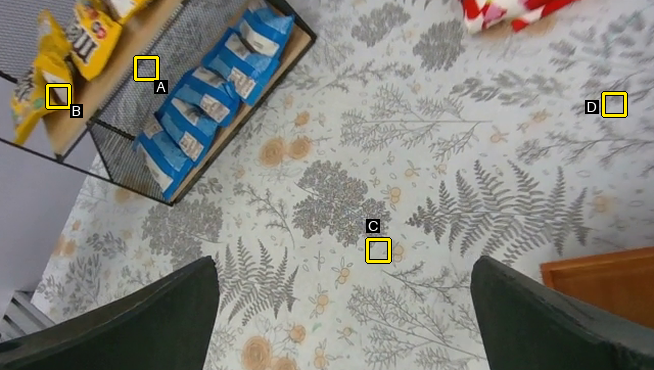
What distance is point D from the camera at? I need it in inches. About 14.4 in.
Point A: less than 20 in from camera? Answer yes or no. No.
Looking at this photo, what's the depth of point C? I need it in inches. About 17.1 in.
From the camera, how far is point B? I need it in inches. About 19.5 in.
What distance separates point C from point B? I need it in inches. About 15.1 in.
